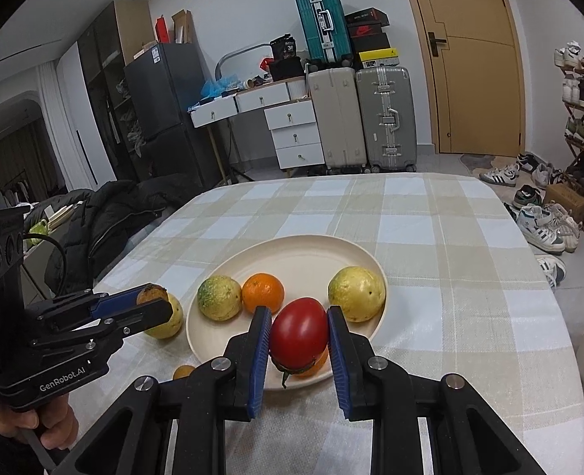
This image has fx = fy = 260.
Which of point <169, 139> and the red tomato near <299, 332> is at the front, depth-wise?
red tomato near <299, 332>
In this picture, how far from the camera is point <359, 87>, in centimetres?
168.5
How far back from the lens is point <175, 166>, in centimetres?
246.8
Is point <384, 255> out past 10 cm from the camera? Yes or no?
yes
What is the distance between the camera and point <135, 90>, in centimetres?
213.0
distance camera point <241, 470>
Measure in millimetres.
126
